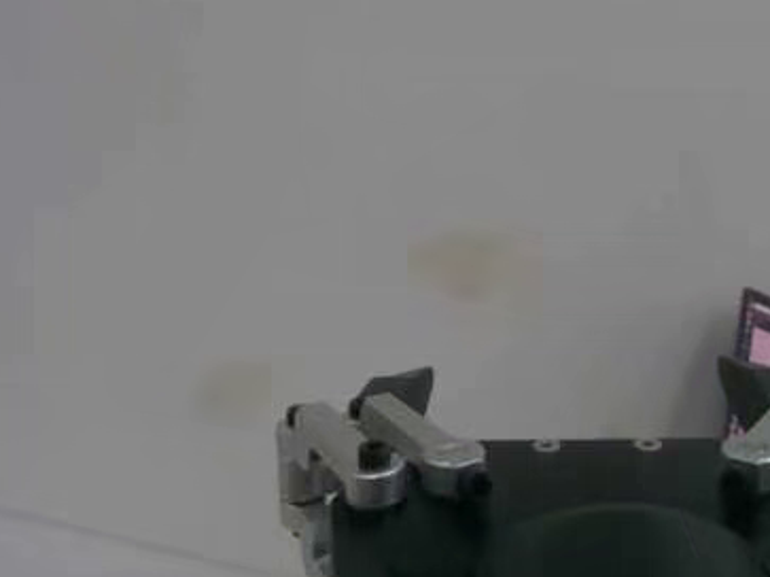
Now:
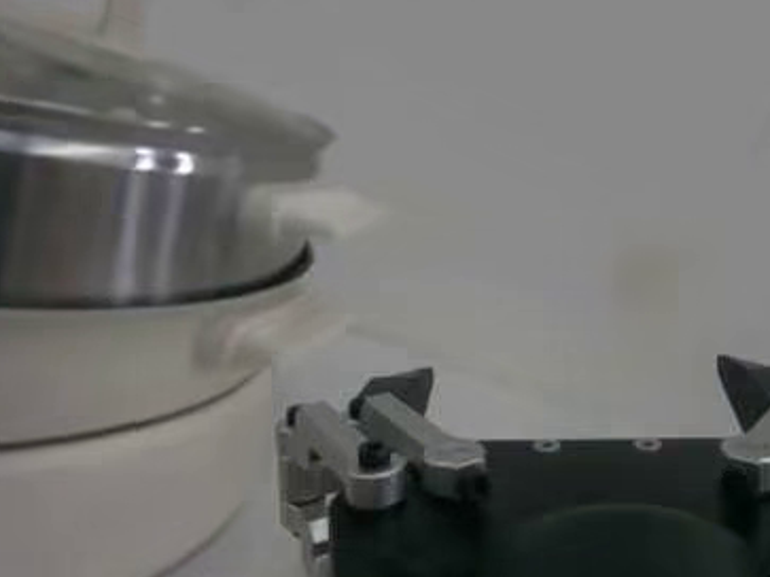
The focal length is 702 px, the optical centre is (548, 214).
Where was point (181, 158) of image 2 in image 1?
out of view
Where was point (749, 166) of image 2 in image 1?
[358, 283]
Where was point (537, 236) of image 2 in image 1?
[99, 342]
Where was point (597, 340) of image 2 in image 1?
[162, 467]
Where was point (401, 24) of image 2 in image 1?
out of view
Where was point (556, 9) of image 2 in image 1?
[158, 88]
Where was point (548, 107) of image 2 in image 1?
[133, 195]
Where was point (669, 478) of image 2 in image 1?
on the gripper
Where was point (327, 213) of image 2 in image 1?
out of view
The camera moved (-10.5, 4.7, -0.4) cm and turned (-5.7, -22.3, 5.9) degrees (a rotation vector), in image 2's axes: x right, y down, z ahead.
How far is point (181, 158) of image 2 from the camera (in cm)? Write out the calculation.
In image 1: out of view, so can't triangulate
Depth by eye ≈ 27.6 cm
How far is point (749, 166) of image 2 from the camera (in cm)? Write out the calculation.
In image 1: (358, 283)
Lens distortion: small
With the camera's turn undone = (358, 283) rotated by (5.7, 22.3, -5.9) degrees = (640, 216)
Shift in x = 640 - 749 = -109 px
Pixels from centre = 640 - 548 = 92 px
Depth = (focal length × move right - pixels from centre × move ahead) / shift = (702 × (-10.5) - 92 × (-0.4)) / (-109) = (-7371 - (-36.8)) / (-109) = -7334.2 / (-109) = 67.3 cm
